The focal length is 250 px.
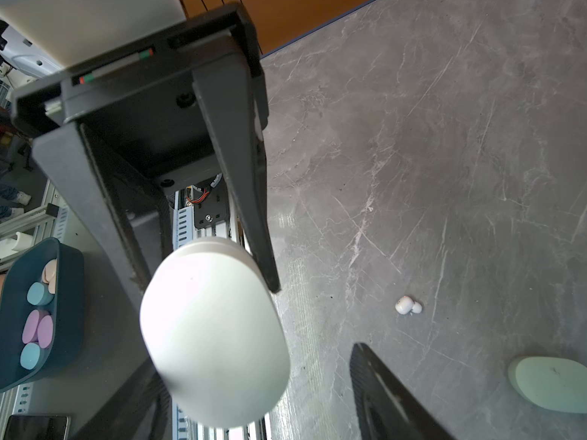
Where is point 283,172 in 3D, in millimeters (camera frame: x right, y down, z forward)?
(-21, -79, 447)

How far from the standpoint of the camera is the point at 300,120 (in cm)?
47.4

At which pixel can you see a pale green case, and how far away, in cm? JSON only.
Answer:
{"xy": [554, 383], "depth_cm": 26.6}

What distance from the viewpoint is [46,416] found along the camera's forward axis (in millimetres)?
403

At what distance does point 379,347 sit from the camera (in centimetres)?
32.9

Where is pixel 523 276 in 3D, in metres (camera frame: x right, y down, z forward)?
(0.253, 0.058, 0.319)

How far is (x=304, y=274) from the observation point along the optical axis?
1.247ft

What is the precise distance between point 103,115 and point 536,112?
0.493 m

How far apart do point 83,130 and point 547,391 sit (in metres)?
0.395

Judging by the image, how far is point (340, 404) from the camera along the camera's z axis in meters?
0.319

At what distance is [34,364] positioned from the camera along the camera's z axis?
0.418m

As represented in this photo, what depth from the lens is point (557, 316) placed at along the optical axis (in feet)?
0.991

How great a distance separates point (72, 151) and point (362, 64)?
0.509 meters

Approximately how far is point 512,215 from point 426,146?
13.0 cm

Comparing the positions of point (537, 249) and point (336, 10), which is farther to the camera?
point (336, 10)

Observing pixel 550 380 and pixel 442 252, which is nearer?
pixel 550 380

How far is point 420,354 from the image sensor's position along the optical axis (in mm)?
317

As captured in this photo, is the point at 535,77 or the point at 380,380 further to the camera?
the point at 535,77
